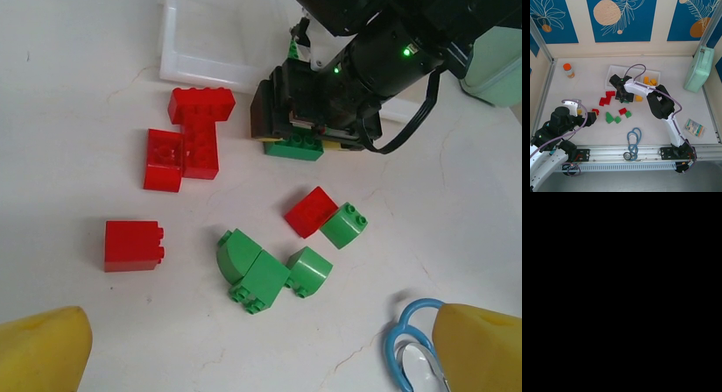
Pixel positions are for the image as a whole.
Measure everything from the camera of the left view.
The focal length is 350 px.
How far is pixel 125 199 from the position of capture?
0.982 ft

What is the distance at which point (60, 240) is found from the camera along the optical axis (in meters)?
0.265

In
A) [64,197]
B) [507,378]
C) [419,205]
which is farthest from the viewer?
[419,205]

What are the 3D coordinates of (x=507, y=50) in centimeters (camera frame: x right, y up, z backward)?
(41.0, 24.2, -57.3)

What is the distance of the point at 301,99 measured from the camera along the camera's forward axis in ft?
1.001

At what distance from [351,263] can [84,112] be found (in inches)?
11.99

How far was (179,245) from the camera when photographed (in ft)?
0.986

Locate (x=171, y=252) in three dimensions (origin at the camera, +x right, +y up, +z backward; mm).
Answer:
(-77, -48, -296)

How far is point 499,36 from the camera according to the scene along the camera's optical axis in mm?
590

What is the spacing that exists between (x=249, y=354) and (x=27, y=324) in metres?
0.233

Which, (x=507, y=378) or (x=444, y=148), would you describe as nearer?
(x=507, y=378)

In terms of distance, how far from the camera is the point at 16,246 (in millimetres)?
251

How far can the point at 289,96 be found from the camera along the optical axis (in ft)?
0.988

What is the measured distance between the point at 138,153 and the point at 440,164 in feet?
1.380

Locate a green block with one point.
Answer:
(295, 145)

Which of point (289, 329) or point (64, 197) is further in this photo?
point (289, 329)

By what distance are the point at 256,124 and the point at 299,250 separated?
0.131m

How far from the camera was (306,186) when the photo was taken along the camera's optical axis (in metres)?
0.386
